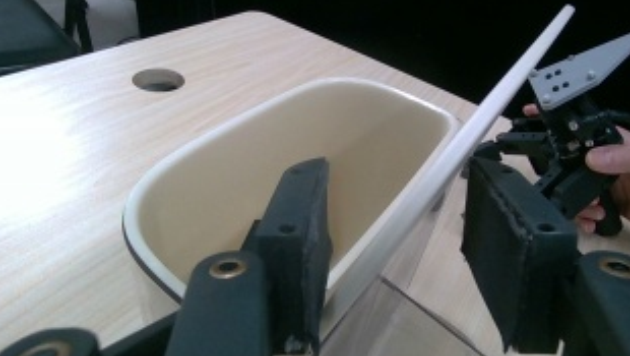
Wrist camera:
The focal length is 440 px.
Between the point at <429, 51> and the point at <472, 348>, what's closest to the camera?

point at <472, 348>

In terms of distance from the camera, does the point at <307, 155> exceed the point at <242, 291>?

Yes

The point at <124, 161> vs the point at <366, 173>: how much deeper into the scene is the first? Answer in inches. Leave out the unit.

4.7

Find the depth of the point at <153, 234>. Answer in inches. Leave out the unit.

5.9

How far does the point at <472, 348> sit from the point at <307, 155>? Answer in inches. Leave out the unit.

6.5

